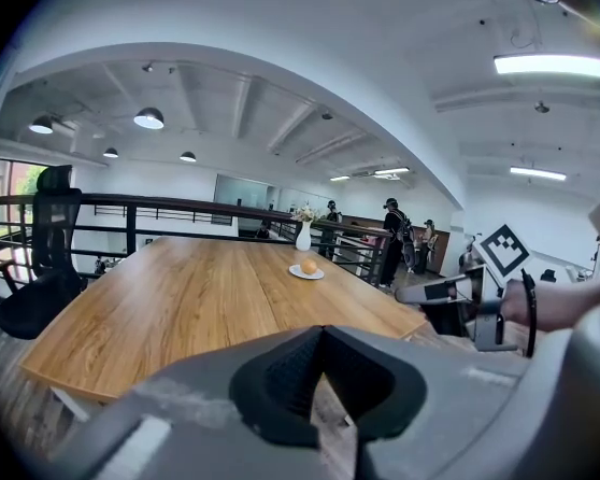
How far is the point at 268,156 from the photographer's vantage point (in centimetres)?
542.1

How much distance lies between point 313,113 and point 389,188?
347.7 centimetres

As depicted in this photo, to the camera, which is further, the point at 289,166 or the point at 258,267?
the point at 289,166

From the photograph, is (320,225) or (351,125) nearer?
(320,225)

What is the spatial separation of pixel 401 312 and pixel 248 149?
20.265 feet

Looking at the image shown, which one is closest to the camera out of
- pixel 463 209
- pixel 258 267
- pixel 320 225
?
pixel 258 267

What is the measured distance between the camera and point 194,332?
26.5 centimetres

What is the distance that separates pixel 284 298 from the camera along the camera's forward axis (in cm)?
44.5

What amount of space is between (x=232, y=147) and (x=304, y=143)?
2.485m

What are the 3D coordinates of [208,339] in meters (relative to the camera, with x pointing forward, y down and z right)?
(0.259, 0.185, -0.176)

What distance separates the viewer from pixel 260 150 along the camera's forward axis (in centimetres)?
528.4

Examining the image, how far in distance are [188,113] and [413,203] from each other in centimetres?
703.4

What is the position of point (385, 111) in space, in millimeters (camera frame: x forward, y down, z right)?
(1413, -1480, 941)

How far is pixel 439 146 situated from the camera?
2.031 metres

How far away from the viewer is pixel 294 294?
47.8cm

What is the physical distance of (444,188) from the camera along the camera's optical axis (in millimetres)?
2365

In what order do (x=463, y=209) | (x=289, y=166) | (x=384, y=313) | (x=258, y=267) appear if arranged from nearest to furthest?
(x=384, y=313) → (x=258, y=267) → (x=463, y=209) → (x=289, y=166)

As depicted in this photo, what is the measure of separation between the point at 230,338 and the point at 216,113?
5.471 m

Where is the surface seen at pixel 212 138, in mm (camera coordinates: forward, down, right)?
(4609, -3356, -2963)

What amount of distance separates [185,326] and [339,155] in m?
5.433

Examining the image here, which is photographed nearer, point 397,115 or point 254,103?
point 397,115

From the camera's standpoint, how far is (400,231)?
91.97 inches

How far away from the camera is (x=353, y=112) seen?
132.5 cm
